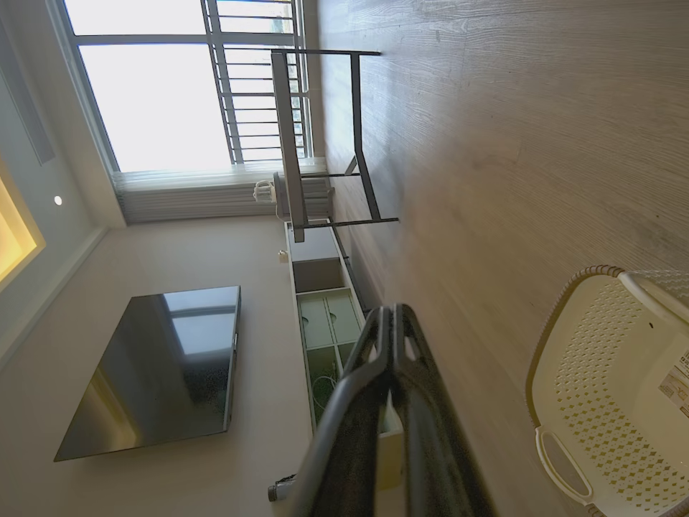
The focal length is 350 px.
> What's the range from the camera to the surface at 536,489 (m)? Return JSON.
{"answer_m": 0.76}
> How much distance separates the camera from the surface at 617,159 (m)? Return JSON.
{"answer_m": 0.49}
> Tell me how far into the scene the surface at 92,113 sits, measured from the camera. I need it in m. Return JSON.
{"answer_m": 3.31}
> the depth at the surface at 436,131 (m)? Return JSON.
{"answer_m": 1.24}
